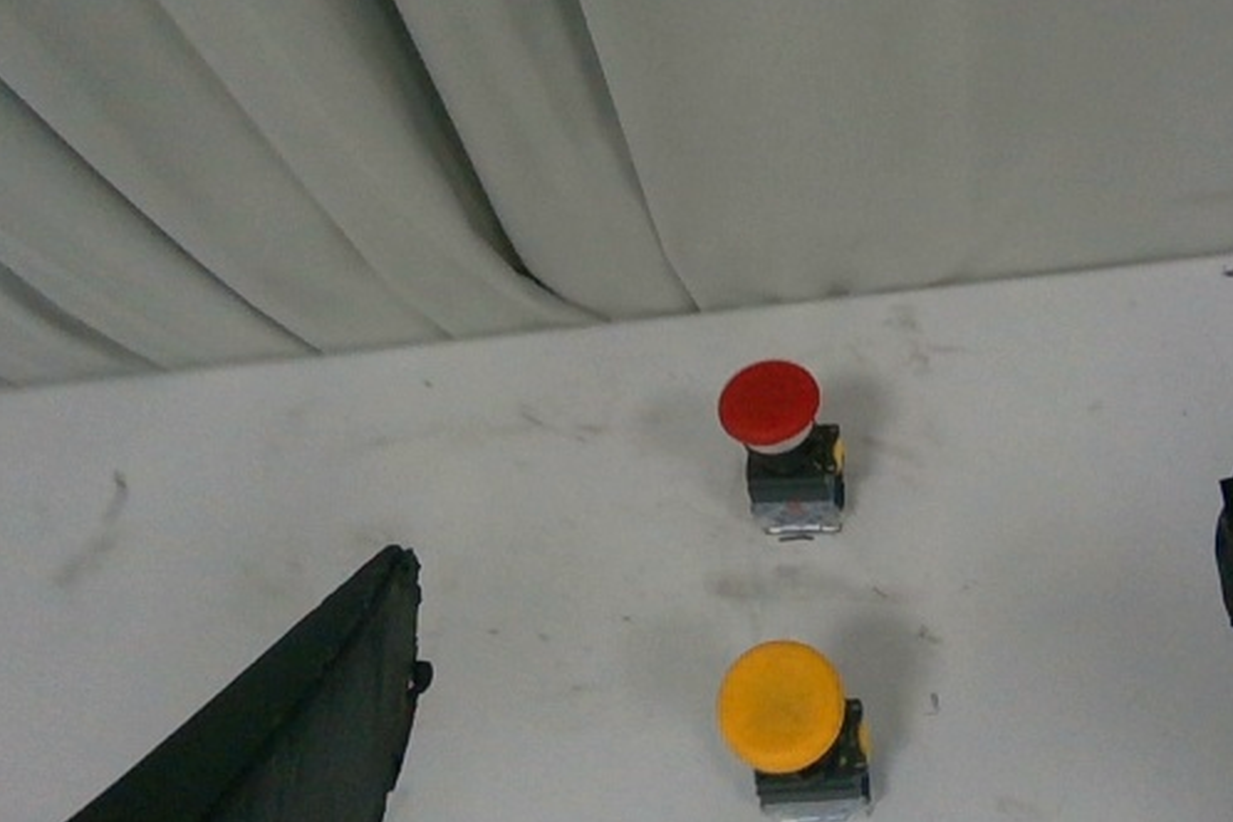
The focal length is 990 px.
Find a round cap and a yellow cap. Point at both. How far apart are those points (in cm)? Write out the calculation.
Round cap: at (768, 402), depth ≈ 36.2 cm
Yellow cap: at (781, 699), depth ≈ 28.9 cm
Difference across the image ≈ 8.2 cm
Depth difference = 36.2 - 28.9 = 7.3 cm
Distance = √(difference across the image² + depth difference²) = √(8.2² + 7.3²) = 11.0 cm
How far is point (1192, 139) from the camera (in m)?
0.380
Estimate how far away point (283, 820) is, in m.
0.075
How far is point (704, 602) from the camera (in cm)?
40.1
